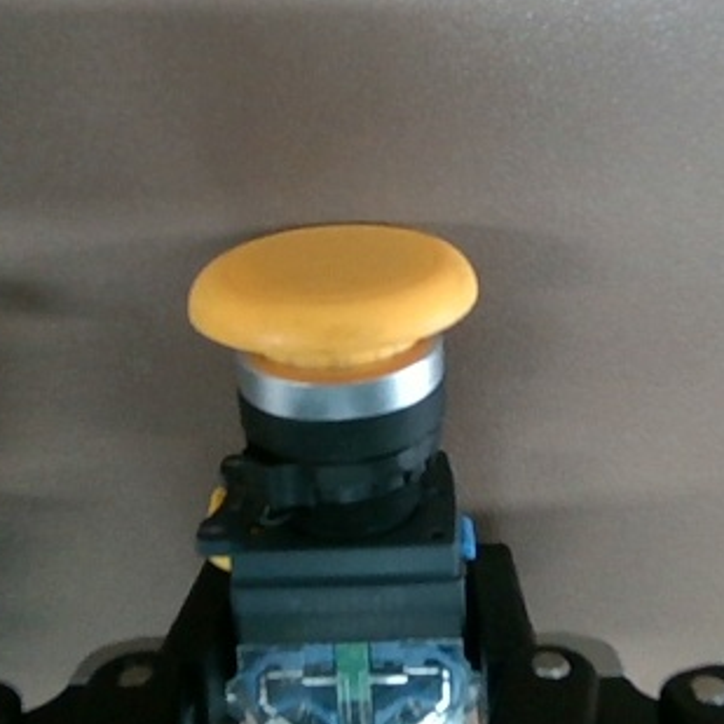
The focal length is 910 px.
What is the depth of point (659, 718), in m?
0.11
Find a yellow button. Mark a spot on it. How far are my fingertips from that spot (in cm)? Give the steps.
Where the fingertips would meet: at (360, 591), depth ≈ 16.4 cm
Yellow button: at (324, 298), depth ≈ 12.4 cm
Forward = object depth - fingertip depth = 12.4 - 16.4 = -4.0 cm
Right of the fingertips ≈ -0.2 cm
Down from the fingertips ≈ -5.5 cm
Straight-line distance = √(forward² + right² + down²) = √((-4.0)² + (-0.2)² + (-5.5)²) = 6.8 cm
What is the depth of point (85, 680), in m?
0.12
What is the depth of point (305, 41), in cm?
13.3
